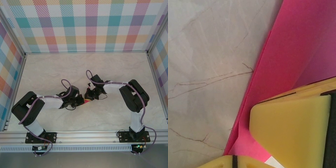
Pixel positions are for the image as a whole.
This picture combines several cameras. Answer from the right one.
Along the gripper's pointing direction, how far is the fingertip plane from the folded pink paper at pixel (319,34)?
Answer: About 0.057m
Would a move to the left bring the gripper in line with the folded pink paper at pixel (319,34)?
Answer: No
